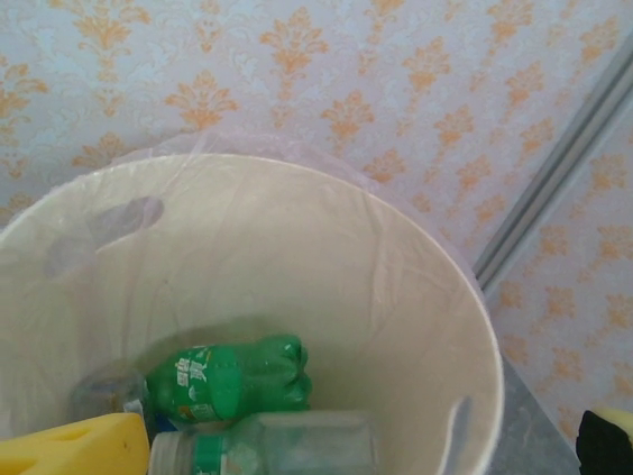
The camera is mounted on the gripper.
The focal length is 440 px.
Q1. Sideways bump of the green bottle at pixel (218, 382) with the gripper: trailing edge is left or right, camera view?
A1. right

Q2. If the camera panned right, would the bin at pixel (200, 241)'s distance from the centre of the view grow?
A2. yes

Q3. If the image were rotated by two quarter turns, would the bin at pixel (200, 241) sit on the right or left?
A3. right

